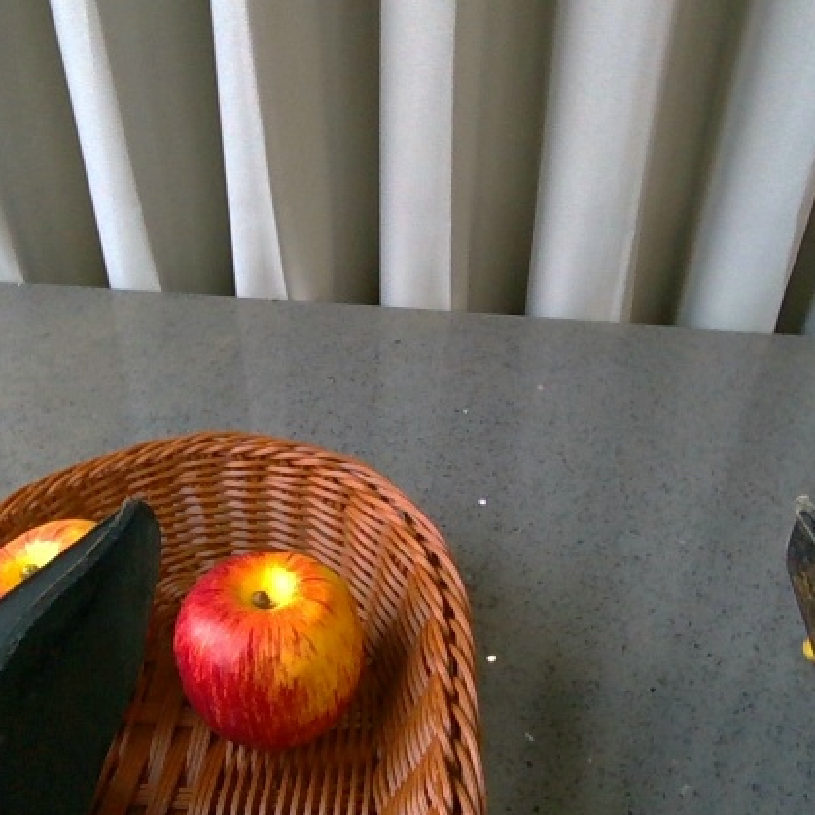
In the comparison between the wicker basket at pixel (226,491) and the apple at pixel (269,631), the closer to the camera is the apple.
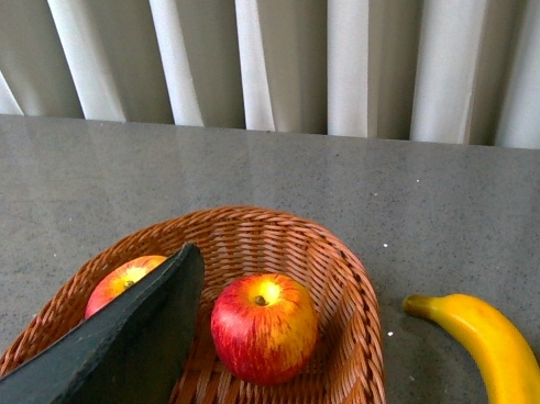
In the comparison between the wicker basket at pixel (243,240) and the banana at pixel (497,347), the closer to the camera is the banana.
